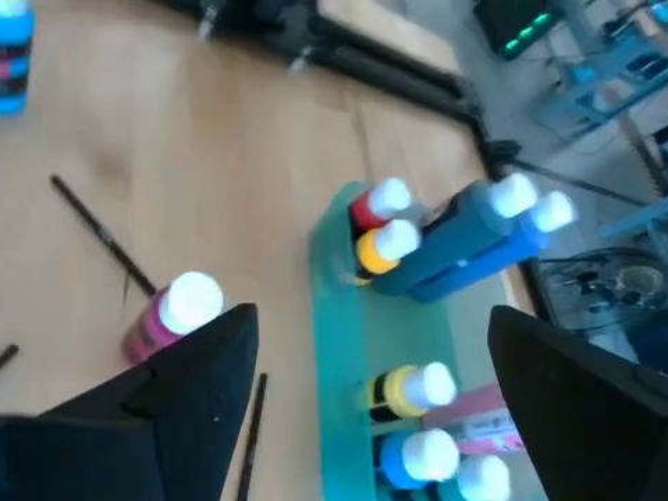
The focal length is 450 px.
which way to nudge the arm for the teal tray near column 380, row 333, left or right Right.
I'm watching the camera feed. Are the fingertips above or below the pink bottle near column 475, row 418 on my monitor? In the frame, the fingertips are above the pink bottle near column 475, row 418.
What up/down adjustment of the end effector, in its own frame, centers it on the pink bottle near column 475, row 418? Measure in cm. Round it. It's 19 centimetres down.
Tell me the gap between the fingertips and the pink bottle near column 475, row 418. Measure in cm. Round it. approx 28 centimetres
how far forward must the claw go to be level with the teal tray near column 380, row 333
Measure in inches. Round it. Something like 10 inches.
